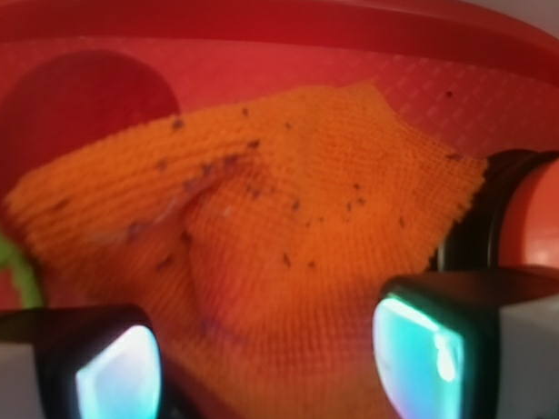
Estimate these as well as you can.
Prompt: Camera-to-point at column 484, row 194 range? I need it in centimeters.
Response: Approximately 8.9 cm.

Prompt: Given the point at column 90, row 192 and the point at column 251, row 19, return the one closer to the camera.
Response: The point at column 90, row 192.

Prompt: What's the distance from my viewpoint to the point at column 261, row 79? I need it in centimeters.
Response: Approximately 10.4 cm.

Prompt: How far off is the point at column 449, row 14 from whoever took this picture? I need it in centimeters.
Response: Approximately 10.9 cm.

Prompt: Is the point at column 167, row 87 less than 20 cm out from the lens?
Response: Yes.

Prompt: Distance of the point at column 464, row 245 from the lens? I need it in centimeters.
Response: Approximately 8.7 cm.

